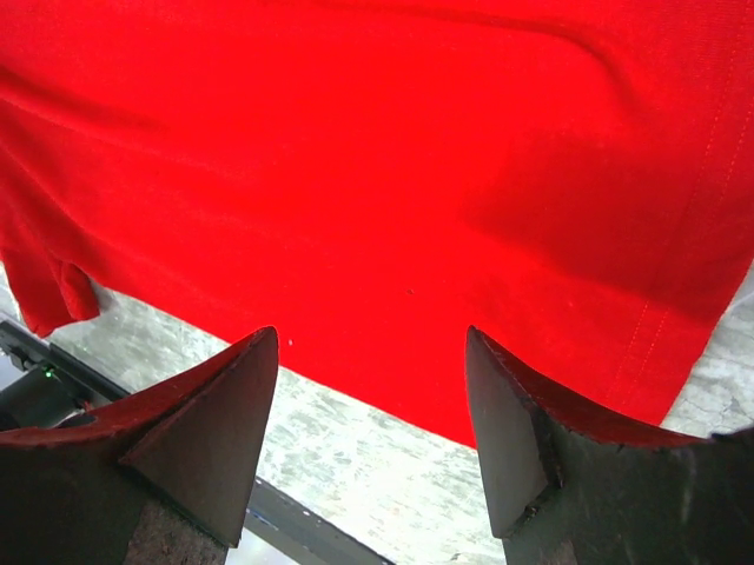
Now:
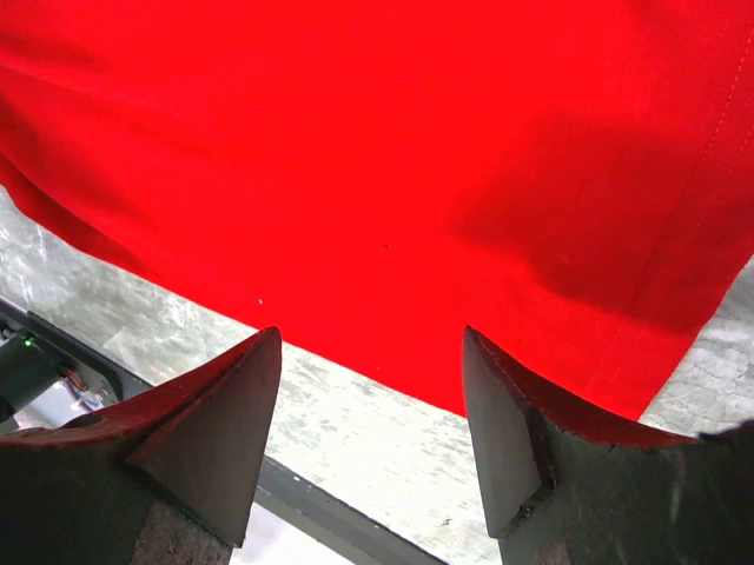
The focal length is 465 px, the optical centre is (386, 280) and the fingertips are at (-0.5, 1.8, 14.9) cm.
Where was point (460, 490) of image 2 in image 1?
[469, 523]
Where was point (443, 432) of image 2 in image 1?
[454, 464]
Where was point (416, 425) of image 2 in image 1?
[428, 457]
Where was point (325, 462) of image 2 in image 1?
[337, 495]
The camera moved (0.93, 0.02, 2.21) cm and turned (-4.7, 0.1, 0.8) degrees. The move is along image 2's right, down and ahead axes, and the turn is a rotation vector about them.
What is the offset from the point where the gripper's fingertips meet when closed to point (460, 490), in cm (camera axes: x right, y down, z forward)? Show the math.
In image 1: (469, 523)
Lens distortion: small
Without the rotation = (469, 523) rotated by (4.7, -0.1, -0.8) degrees = (468, 475)
Disparity in y = 475 − 490 = -15 px
Pixels from centre = 475 − 280 = 195 px
Depth = (focal length × move down − pixels from centre × move ahead) / disparity = (465 × 0.02 − 195 × 2.21) / (-15) = (9.3 − 430.95) / (-15) = -421.65 / (-15) = 28.1 cm
Right of the camera = (x − centre x) × depth / focal length = (460 − 386) × 28.1 / 465 = 4.5 cm
Down from the camera = (y − centre y) × depth / focal length = (490 − 280) × 28.1 / 465 = 12.7 cm
From the fingertips = (right, down, depth) − fingertips = (4.5, 12.7, 28.1) − (-0.5, 1.8, 14.9) = (5.0, 10.9, 13.2) cm
Would the fingertips close on that exact spot? no
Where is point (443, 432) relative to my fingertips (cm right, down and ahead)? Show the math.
In image 1: (454, 464)
Lens distortion: small
Without the rotation = (454, 464) rotated by (4.7, -0.1, -0.8) degrees = (453, 420)
Disparity in y = 420 − 432 = -12 px
Pixels from centre = 420 − 280 = 140 px
Depth = (focal length × move down − pixels from centre × move ahead) / disparity = (465 × 0.02 − 140 × 2.21) / (-12) = (9.3 − 309.4) / (-12) = -300.1 / (-12) = 25.0 cm
Right of the camera = (x − centre x) × depth / focal length = (443 − 386) × 25.0 / 465 = 3.1 cm
Down from the camera = (y − centre y) × depth / focal length = (432 − 280) × 25.0 / 465 = 8.2 cm
From the fingertips = (right, down, depth) − fingertips = (3.1, 8.2, 25.0) − (-0.5, 1.8, 14.9) = (3.6, 6.4, 10.1) cm
Would the fingertips close on that exact spot? no
